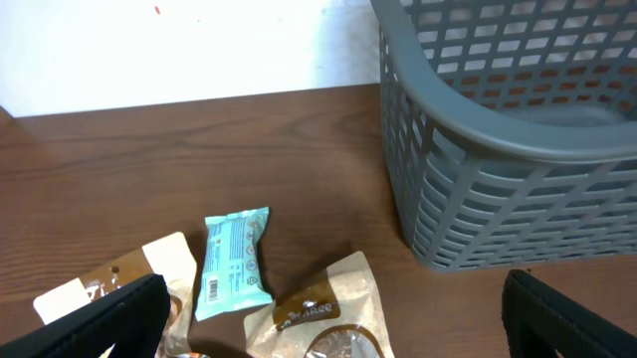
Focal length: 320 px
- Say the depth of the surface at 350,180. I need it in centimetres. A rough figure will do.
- 47 centimetres
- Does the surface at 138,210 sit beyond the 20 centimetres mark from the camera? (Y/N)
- Y
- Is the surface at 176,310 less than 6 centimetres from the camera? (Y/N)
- N
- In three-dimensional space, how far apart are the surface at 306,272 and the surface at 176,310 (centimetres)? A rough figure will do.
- 32 centimetres
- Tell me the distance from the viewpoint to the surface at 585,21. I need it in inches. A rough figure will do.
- 15 inches
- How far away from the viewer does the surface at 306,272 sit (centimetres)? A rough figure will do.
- 40 centimetres
